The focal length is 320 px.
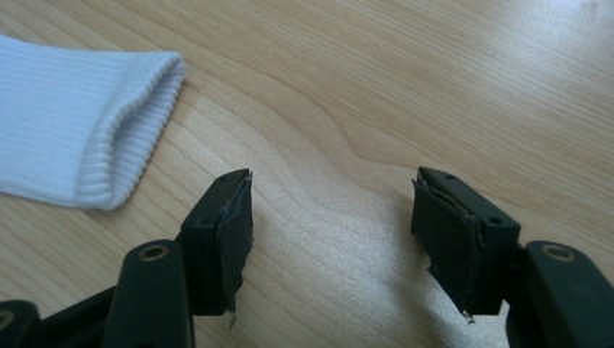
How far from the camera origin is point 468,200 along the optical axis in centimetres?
7.3

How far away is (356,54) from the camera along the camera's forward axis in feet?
0.475

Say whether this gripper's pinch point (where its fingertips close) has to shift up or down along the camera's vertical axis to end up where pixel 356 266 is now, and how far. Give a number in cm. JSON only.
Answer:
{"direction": "down", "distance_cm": 2.4}

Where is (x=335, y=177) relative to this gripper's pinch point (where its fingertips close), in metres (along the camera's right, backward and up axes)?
(0.002, -0.006, 0.005)

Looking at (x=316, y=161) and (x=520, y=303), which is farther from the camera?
(x=316, y=161)

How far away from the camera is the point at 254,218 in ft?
0.369

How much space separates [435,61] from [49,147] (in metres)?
0.164

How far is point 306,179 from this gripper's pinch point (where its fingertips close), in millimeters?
12

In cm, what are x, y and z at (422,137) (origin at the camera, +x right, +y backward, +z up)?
(4.6, -12.5, 1.5)

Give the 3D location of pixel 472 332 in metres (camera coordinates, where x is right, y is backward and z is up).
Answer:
(0.050, -0.095, -0.048)

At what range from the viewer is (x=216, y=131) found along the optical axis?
0.423 feet

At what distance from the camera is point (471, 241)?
0.219 feet

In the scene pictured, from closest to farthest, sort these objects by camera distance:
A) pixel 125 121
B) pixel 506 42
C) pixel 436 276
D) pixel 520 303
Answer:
pixel 520 303, pixel 436 276, pixel 125 121, pixel 506 42

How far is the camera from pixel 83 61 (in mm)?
138

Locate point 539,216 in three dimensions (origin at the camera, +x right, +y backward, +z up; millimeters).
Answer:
(82, -110, -15)

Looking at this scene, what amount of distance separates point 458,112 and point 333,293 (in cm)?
8.8

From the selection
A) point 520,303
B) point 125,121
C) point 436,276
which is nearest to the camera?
point 520,303

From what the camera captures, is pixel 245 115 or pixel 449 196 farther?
pixel 245 115

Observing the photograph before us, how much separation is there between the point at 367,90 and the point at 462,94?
40 mm

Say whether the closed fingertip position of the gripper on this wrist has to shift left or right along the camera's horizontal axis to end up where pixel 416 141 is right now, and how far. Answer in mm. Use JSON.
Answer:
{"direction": "right", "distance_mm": 34}

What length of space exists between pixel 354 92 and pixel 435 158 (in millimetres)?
44

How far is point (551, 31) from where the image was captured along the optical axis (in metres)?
0.148

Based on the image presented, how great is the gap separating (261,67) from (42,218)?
0.104 m

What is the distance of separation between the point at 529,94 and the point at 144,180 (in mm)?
161

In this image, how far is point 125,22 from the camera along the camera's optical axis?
0.525 feet

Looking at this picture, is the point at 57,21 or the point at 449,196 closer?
the point at 449,196

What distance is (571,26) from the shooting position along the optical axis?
148 millimetres
